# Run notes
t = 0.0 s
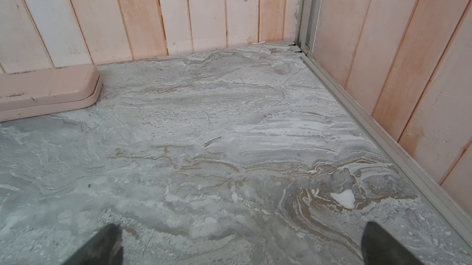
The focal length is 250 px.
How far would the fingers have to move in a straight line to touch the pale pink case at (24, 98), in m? Around 0.354 m.
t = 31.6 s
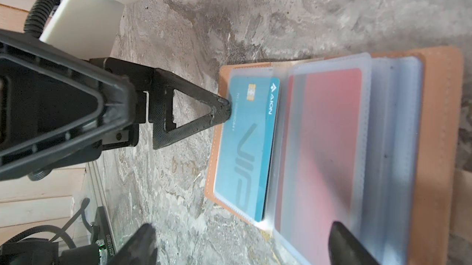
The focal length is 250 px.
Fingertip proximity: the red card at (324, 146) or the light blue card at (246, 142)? The red card.
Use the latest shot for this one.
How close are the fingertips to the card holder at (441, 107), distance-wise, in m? Around 0.090 m.
